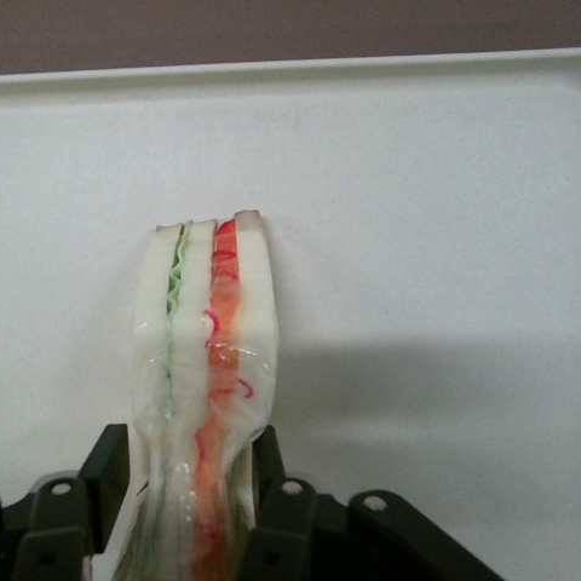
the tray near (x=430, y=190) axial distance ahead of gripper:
0.057 meters.
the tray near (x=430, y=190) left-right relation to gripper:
Right.
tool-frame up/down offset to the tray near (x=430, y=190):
Up 0.091 meters.
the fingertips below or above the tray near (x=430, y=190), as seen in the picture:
Below.
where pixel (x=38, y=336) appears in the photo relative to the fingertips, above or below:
Above.
